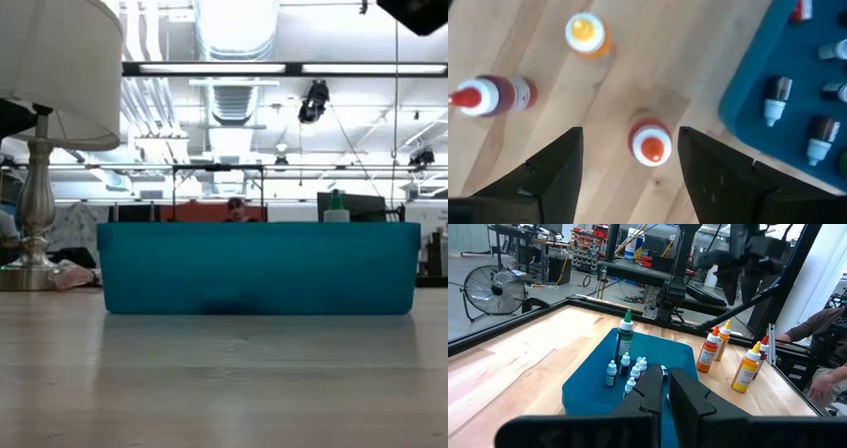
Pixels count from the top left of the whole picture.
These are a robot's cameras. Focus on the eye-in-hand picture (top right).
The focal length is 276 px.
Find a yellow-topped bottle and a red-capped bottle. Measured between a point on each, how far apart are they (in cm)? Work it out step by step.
Yellow-topped bottle: at (585, 34), depth ≈ 18.9 cm
Red-capped bottle: at (490, 95), depth ≈ 20.2 cm
Difference across the image ≈ 8.3 cm
Depth difference = 20.2 − 18.9 = 1.3 cm
Total distance = √(difference across the image² + depth difference²) = √(8.3² + 1.3²) = 8.4 cm
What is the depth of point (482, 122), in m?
0.299
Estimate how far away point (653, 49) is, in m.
0.283
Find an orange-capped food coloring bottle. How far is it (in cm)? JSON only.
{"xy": [650, 143], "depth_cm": 18.7}
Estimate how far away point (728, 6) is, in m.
0.277
